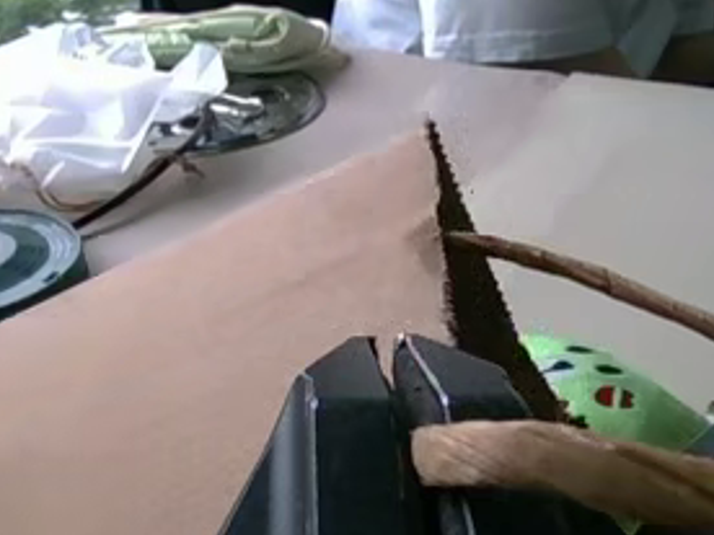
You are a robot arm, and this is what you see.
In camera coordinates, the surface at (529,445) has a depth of 6.7 cm.
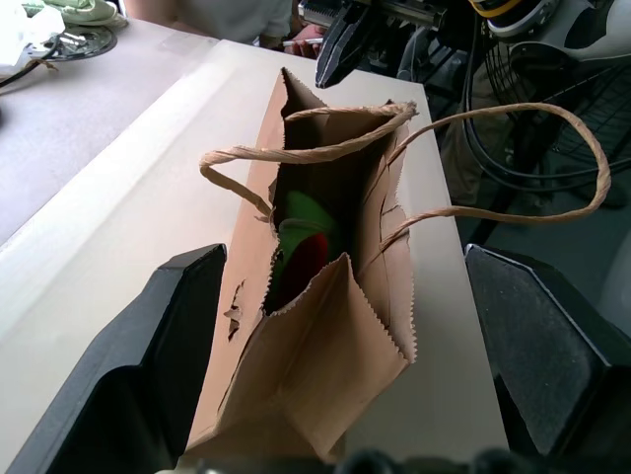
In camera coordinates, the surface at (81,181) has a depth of 35.4 cm.
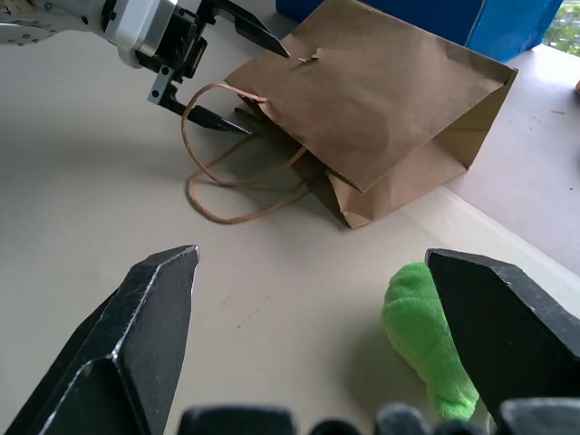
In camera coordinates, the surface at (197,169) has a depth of 33.4 cm.
